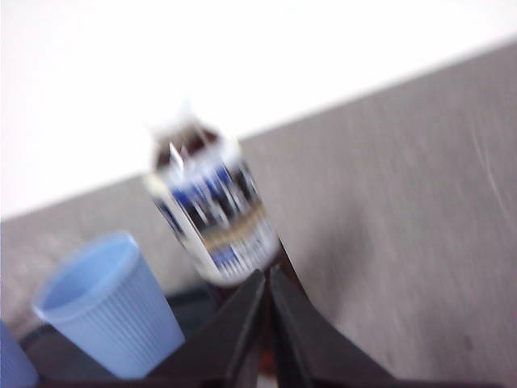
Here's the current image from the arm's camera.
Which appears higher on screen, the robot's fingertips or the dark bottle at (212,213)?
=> The dark bottle at (212,213).
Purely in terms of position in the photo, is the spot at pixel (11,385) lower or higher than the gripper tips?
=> Lower.
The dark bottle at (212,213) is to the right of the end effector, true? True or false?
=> False
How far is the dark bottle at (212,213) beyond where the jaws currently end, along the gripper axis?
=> About 3.3 inches.
